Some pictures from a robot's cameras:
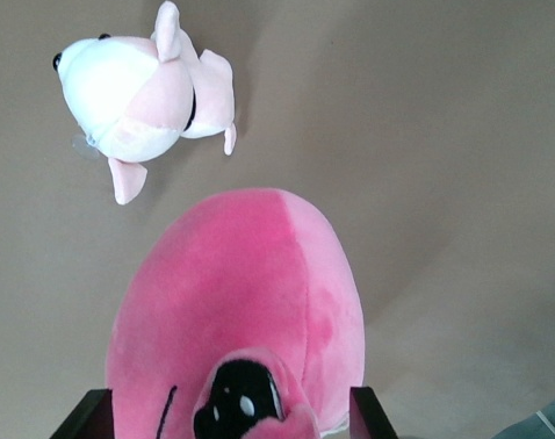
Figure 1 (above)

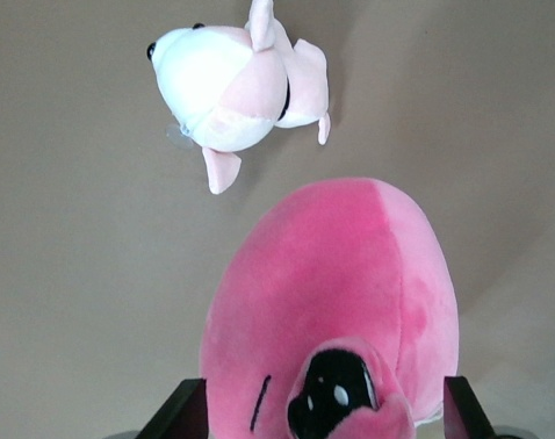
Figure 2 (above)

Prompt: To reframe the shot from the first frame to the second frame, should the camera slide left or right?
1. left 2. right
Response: 1.

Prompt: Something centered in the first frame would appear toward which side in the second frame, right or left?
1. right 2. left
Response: 1.

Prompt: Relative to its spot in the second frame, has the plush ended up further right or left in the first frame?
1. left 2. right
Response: 1.

